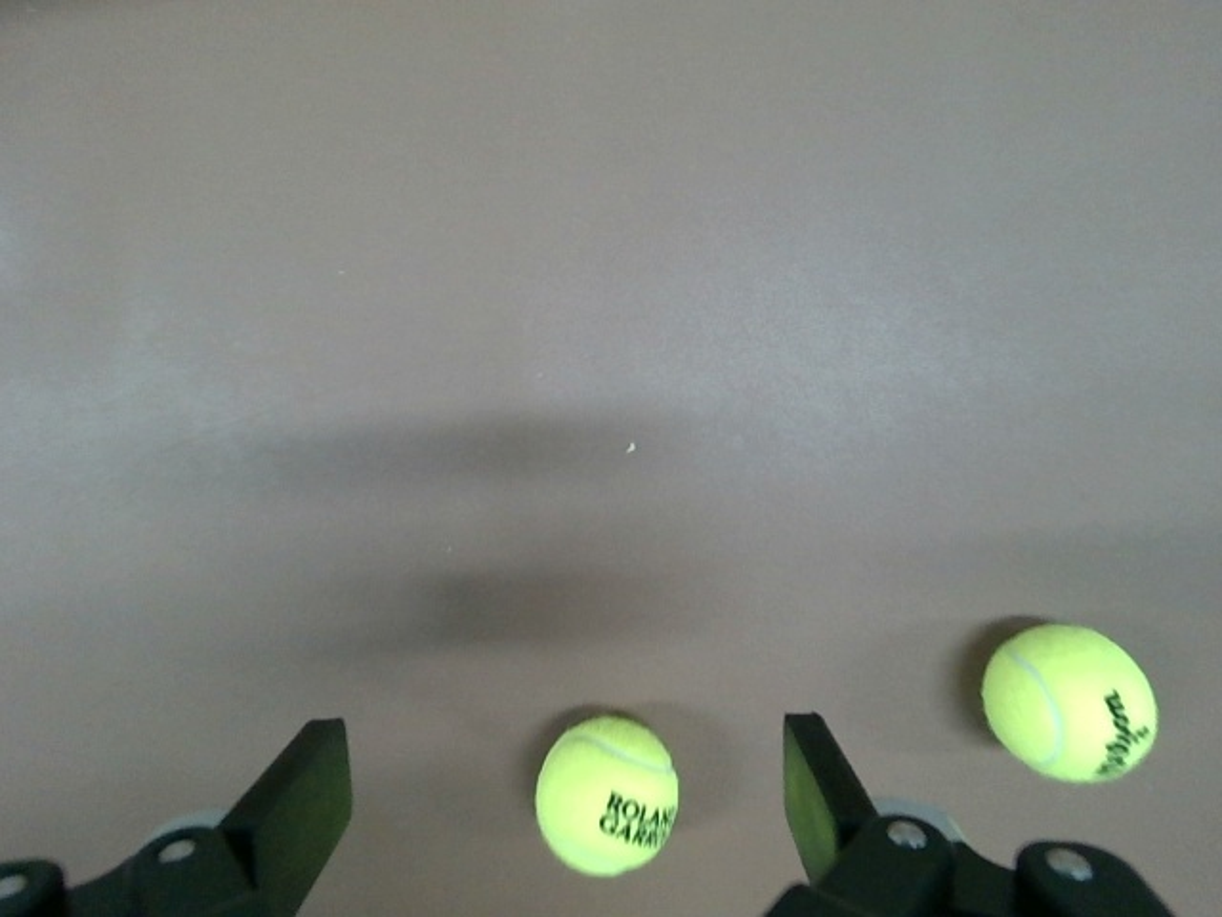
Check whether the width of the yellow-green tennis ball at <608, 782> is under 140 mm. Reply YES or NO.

YES

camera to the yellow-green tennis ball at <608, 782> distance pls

In this image, the depth of the yellow-green tennis ball at <608, 782> is roughly 326 mm.

